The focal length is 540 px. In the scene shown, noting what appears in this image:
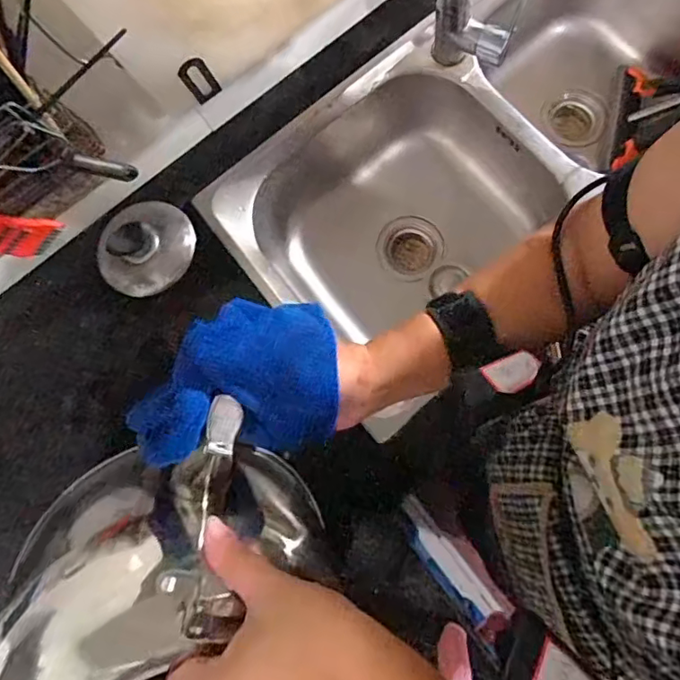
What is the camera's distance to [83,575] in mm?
392

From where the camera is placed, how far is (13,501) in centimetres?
72.7

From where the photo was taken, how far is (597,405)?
310 mm

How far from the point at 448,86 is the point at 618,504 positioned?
1.898 feet

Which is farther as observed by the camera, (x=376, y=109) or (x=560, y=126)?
(x=560, y=126)

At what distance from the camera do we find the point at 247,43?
546mm

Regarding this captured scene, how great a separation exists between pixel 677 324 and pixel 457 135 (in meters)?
0.576

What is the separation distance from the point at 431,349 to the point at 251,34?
41.2 cm

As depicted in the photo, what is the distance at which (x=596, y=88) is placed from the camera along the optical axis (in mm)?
811

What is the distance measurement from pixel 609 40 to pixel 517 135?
0.981 feet

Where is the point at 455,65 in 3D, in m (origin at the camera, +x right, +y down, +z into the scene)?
(0.161, -0.381, 0.666)

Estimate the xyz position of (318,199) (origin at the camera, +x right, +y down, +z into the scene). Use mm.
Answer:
(-30, -231, 832)

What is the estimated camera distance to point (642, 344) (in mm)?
278

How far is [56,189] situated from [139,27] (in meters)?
0.198

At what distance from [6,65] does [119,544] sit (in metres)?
0.357

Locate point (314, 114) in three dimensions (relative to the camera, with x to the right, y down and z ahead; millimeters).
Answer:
(-32, -304, 672)

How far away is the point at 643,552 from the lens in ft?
0.944

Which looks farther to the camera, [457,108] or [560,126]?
[560,126]

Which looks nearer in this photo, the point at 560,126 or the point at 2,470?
the point at 2,470

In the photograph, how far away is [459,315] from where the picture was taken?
1.248 feet

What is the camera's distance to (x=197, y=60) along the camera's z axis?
20.40 inches
